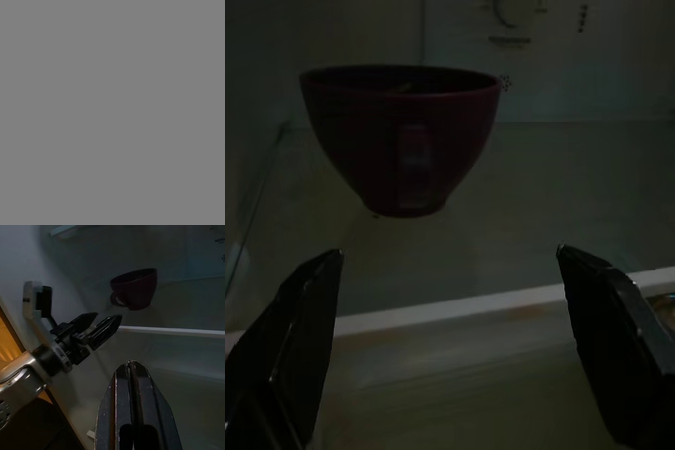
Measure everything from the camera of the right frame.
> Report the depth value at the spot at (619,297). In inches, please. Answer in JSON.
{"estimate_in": 3.0}
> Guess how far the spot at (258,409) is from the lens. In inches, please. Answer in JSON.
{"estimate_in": 2.5}
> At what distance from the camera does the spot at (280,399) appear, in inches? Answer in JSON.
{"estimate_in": 2.6}
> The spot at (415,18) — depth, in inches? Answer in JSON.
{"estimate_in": 13.4}
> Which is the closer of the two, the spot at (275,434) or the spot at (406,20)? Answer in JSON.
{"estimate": "spot at (275,434)"}
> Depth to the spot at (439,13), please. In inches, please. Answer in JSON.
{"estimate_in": 13.6}
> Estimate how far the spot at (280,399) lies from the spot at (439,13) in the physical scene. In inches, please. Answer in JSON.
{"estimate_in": 14.1}
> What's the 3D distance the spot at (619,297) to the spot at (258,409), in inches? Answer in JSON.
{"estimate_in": 2.7}
